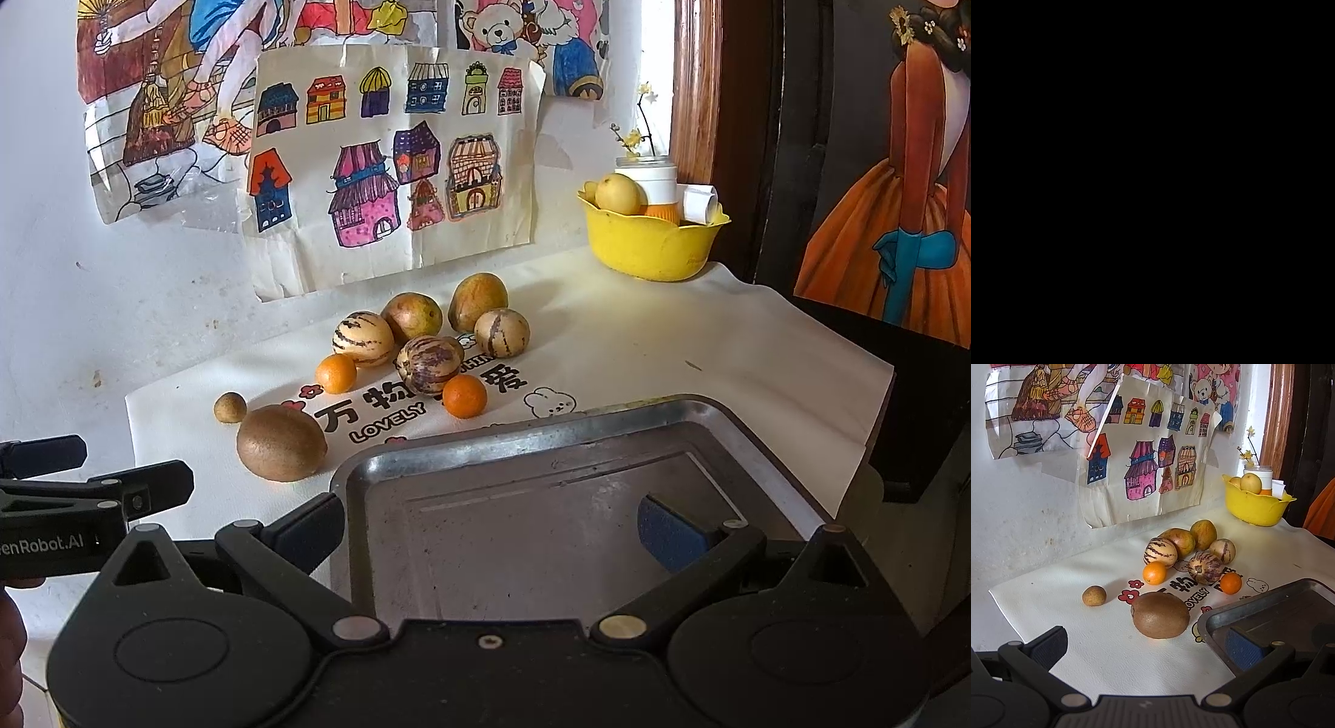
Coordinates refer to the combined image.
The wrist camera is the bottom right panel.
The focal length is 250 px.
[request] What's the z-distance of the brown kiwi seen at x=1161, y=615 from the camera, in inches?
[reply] I'd say 10.0 in.
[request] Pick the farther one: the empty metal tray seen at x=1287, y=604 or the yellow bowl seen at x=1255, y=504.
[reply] It's the yellow bowl.
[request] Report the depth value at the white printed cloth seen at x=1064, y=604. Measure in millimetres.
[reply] Close to 304 mm.
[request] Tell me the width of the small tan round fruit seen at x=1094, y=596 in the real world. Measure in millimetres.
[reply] My estimate is 31 mm.
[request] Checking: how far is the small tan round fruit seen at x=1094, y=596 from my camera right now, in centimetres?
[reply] The depth is 29.6 cm.
